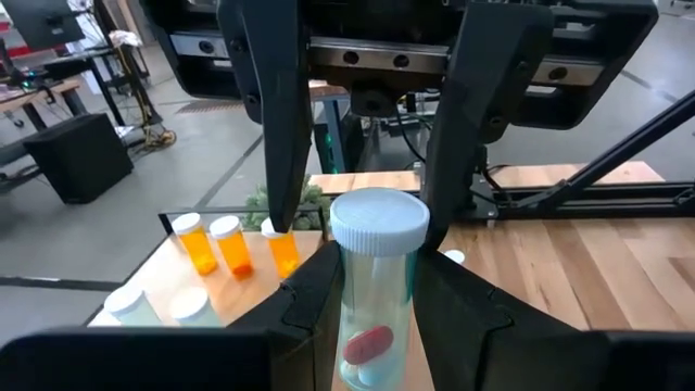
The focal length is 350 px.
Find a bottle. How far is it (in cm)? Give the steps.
Location: (187, 226)
Opposite edges: (182, 215), (211, 272)
Apparent span = sqrt((211 - 182)**2 + (272 - 215)**2) = 64 px
Real span ~ 6.5 cm
Distance = focal length * real span / apparent span = 350 * 6.5 / 64 = 35.5 cm
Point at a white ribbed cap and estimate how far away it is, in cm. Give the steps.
Location: (380, 216)
Opposite edges: (331, 222), (428, 222)
Apparent span = 428 - 331 = 97 px
Real span ~ 2.7 cm
Distance = focal length * real span / apparent span = 350 * 2.7 / 97 = 9.7 cm
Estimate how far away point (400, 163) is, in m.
2.424
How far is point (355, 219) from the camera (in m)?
0.098
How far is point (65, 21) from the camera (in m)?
3.344
